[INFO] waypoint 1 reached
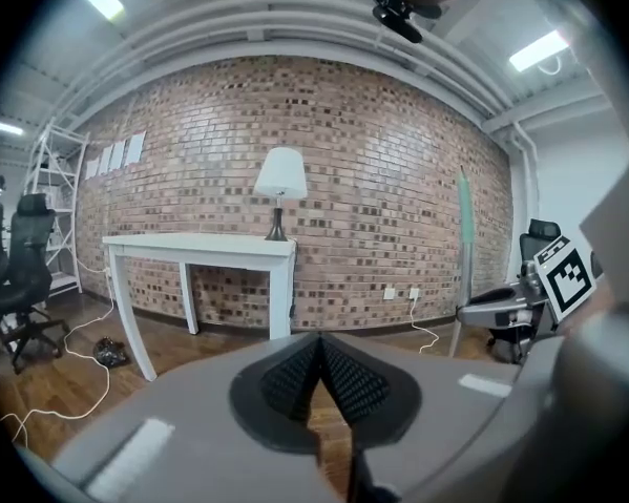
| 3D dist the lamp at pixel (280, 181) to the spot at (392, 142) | 106cm |
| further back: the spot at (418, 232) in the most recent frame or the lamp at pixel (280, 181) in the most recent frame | The spot at (418, 232) in the most recent frame |
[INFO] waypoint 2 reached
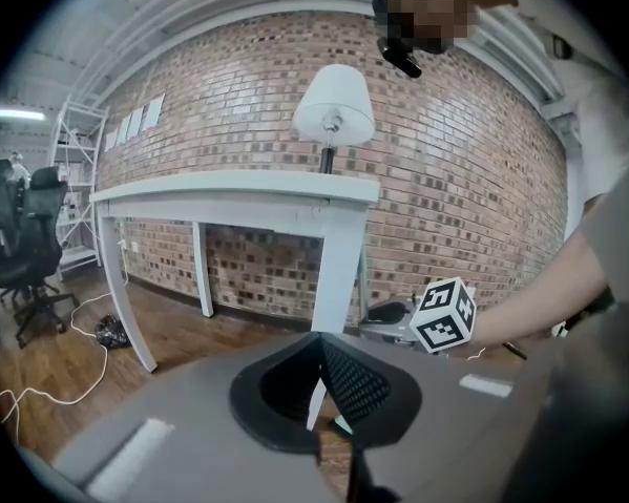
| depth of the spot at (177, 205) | 22cm |
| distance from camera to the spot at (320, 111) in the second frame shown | 30cm |
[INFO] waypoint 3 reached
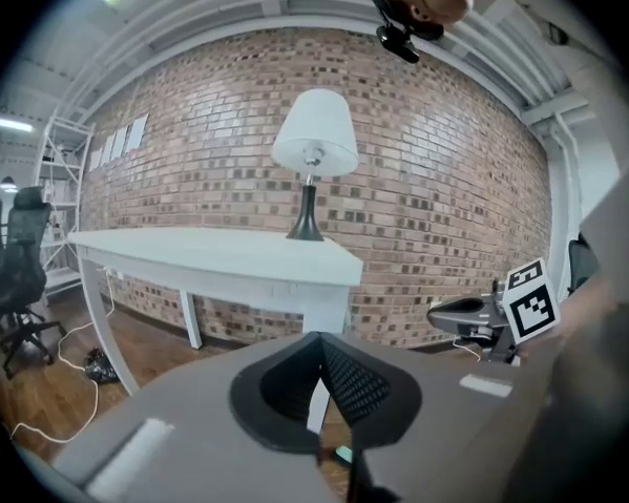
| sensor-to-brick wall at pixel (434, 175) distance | 73cm |
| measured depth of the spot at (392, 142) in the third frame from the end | 102cm |
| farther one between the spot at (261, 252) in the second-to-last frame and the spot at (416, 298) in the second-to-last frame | The spot at (261, 252) in the second-to-last frame |
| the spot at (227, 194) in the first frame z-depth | 95cm |
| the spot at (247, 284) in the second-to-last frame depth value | 89cm |
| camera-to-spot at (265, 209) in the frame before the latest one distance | 20cm |
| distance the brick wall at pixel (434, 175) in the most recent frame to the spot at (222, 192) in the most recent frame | 117cm |
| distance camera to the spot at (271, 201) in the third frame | 75cm |
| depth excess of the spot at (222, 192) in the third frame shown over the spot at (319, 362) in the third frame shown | 64cm |
